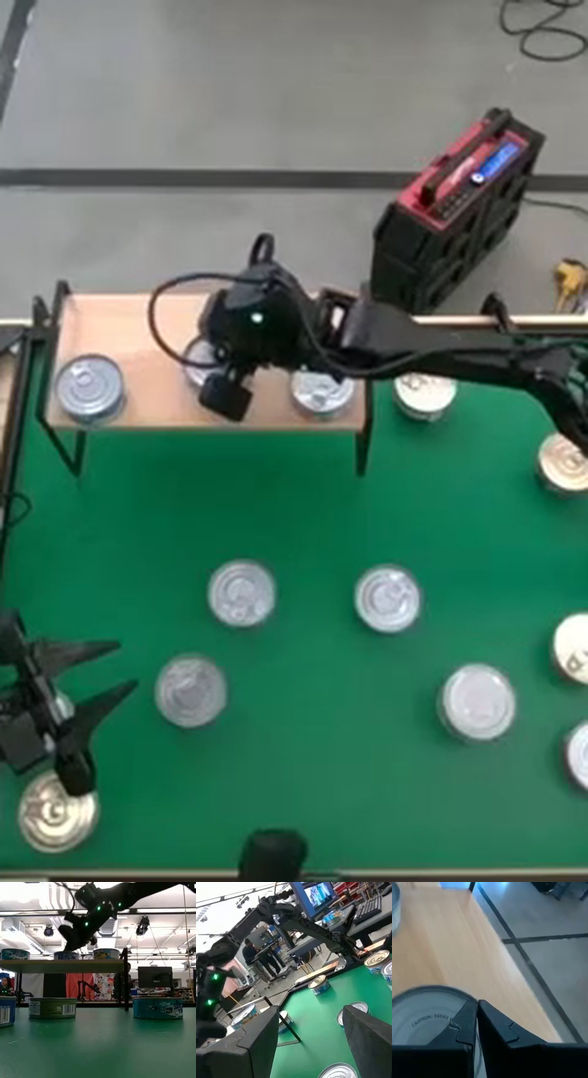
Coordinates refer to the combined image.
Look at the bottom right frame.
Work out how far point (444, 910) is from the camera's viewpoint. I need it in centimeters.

21.7 cm or so.

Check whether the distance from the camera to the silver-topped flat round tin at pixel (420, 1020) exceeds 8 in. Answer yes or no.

No

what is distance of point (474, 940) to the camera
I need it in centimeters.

I'd say 20.7 cm.

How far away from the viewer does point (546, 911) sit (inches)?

Looks like 96.6 in.

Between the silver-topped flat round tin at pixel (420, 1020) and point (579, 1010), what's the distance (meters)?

1.725 m

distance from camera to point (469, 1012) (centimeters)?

Close to 8.6 cm.

